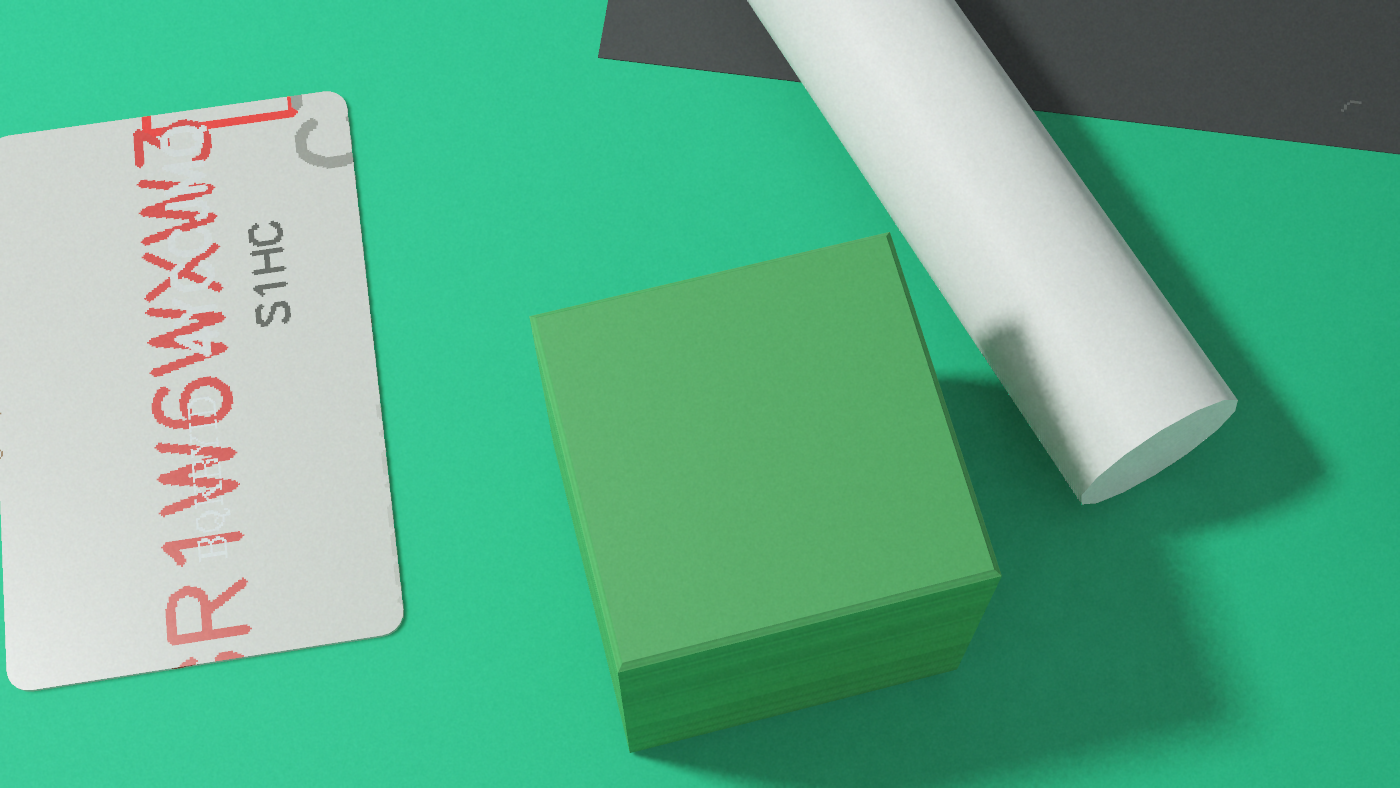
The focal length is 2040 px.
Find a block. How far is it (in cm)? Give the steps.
Position in the image: (764, 489)
Edges: (576, 535), (957, 441)
Size in pixels = √((957 - 576)² + (535 - 441)²) = 392 px
True size ≈ 4.6 cm
Depth = focal length × true size / size in pixels = 2040 × 4.6 / 392 = 23.9 cm
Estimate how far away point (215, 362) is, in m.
0.29
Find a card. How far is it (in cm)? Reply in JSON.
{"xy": [188, 395], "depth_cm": 29.2}
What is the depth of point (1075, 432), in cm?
27.0
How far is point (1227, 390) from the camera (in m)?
0.27
